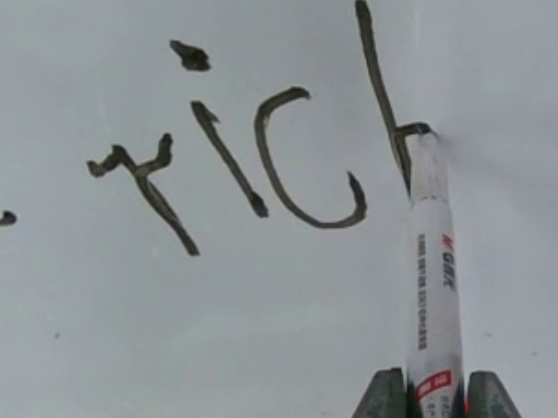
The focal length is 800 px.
### For my depth test, please say which of the spot at x=54, y=58 and the spot at x=509, y=323 is the farther object.
The spot at x=509, y=323.

### If I'm looking through this camera, how far away is the spot at x=348, y=56?
Approximately 18.0 cm.

### What is the direct line distance between the spot at x=509, y=323 and the spot at x=234, y=253?
Approximately 8.3 cm.

